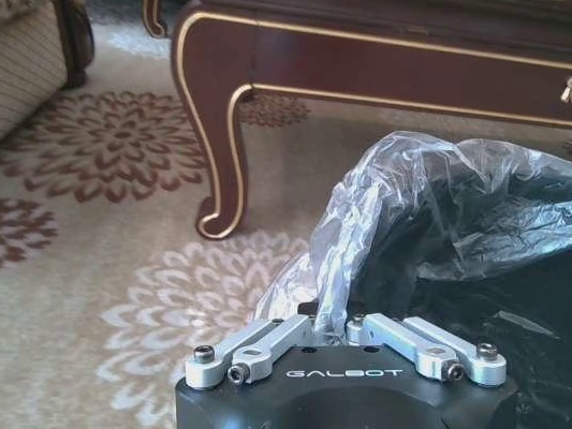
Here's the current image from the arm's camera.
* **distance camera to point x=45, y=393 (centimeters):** 55.7
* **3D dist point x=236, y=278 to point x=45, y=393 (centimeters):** 31.9
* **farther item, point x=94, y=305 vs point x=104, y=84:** point x=104, y=84
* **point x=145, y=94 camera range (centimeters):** 133.0
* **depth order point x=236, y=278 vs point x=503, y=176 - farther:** point x=236, y=278
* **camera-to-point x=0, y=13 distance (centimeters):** 79.2
